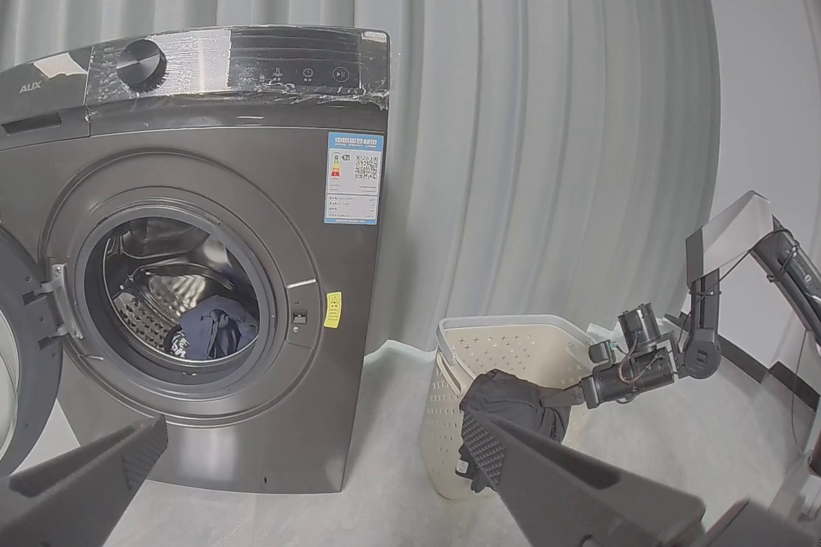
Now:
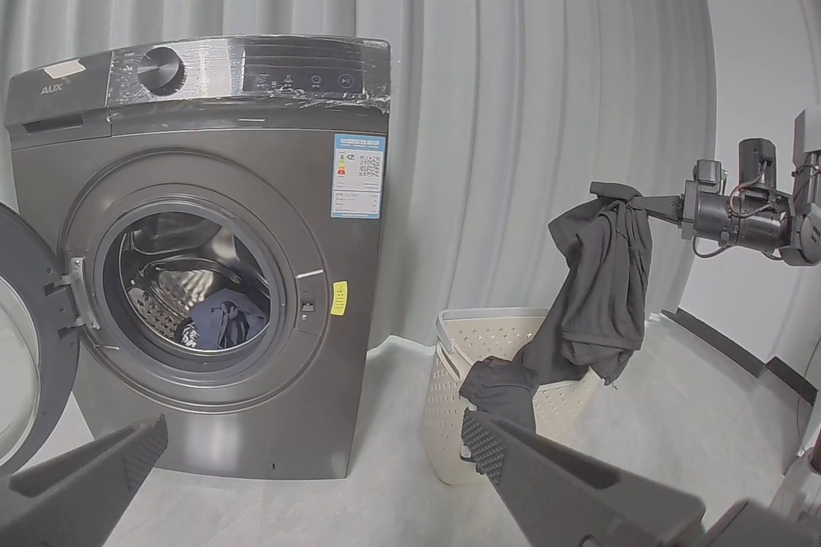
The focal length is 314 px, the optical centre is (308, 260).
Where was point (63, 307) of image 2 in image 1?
[44, 316]
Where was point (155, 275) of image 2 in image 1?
[145, 279]
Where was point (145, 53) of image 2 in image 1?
[125, 47]
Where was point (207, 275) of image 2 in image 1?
[199, 280]
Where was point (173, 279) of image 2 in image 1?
[164, 283]
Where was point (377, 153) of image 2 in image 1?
[375, 153]
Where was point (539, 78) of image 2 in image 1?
[543, 78]
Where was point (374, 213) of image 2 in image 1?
[371, 218]
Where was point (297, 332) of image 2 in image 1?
[288, 345]
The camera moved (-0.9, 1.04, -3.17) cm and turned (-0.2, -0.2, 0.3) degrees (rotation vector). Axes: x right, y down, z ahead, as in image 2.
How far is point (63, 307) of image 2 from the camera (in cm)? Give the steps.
Same point in image 1: (44, 316)
Lens distortion: too large to triangulate
Depth ≈ 42.0 cm
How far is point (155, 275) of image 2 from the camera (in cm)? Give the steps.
Same point in image 1: (145, 279)
Lens distortion: too large to triangulate
Depth ≈ 76.3 cm
